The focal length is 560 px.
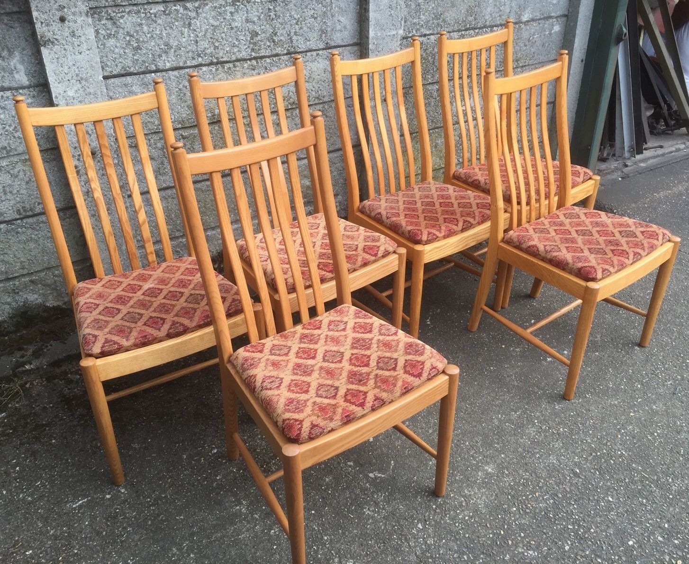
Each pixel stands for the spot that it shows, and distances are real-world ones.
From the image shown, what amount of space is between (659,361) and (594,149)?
1.84m

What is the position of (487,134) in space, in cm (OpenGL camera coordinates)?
(52, 54, -204)

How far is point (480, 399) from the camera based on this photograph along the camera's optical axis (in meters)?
2.13

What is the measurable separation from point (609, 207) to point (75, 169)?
3102 millimetres

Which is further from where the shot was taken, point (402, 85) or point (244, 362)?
point (402, 85)

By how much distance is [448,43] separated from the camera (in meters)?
2.41

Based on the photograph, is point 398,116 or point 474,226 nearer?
point 474,226

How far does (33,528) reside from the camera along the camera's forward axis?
1.68 m

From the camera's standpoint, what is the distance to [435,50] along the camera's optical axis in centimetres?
286

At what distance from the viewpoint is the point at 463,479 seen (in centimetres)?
182

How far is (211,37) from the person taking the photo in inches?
89.7

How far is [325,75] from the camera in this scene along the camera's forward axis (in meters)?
2.61

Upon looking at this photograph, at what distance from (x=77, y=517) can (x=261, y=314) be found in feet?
2.77

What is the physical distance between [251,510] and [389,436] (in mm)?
539

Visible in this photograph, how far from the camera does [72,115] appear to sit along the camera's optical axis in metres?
1.76

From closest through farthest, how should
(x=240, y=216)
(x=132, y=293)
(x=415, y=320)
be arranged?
(x=240, y=216) → (x=132, y=293) → (x=415, y=320)

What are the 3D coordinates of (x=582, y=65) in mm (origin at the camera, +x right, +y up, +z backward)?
(1480, 1352, -3469)

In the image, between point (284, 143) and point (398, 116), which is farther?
point (398, 116)

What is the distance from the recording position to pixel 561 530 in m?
1.65

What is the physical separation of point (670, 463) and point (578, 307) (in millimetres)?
931

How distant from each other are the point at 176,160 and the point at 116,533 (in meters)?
1.14

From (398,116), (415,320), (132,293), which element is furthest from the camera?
(398,116)

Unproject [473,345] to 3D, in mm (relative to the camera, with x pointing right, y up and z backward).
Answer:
(563, -277, -2430)
